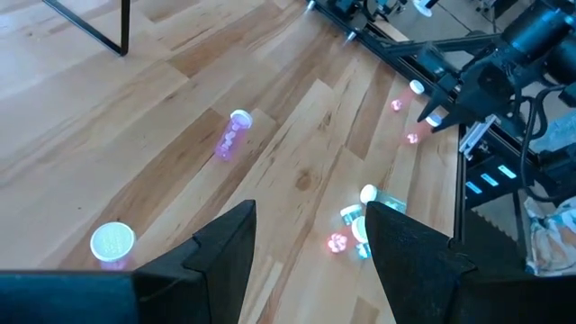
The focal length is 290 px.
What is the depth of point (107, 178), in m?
0.273
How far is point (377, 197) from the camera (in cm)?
39.5
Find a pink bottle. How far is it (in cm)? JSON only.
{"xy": [238, 126], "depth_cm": 36.1}
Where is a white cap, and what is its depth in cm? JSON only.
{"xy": [112, 239], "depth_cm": 19.8}
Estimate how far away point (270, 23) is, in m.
0.519
